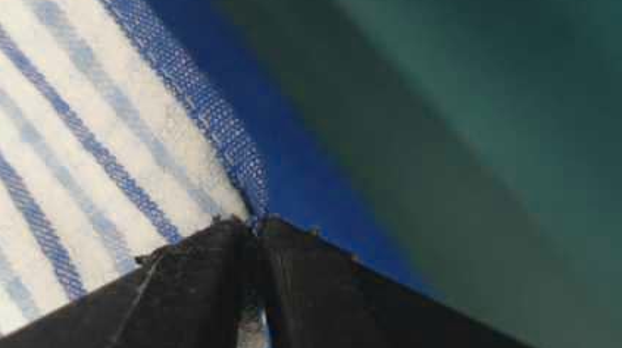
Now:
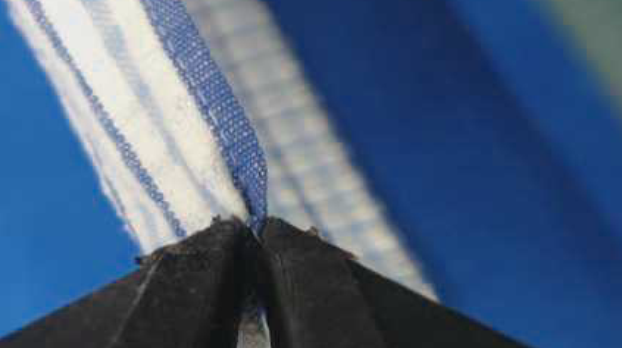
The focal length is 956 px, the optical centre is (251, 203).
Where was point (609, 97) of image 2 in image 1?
[295, 104]
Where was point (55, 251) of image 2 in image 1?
out of view
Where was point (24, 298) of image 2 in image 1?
out of view
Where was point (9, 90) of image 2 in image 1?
out of view
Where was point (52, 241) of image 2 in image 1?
out of view
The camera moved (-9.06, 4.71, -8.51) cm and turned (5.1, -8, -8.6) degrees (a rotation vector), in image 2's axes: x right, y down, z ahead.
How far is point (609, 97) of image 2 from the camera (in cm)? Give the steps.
Match in image 1: (295, 104)
Lens distortion: small
With the camera's turn undone = (295, 104) rotated by (-5.1, 8, 8.6) degrees = (438, 206)
Parallax in x = 438 - 609 = -171 px
Pixels from centre = 438 - 251 = 187 px
Depth = (focal length * move right - pixels from centre * move ahead) / parallax = (956 * (-9.06) - 187 * (-8.51)) / (-171) = (-8661.36 - (-1591.37)) / (-171) = -7069.99 / (-171) = 41.3 cm
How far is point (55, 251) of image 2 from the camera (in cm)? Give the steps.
Match in image 1: out of view, so can't triangulate
Estimated depth: about 37.0 cm
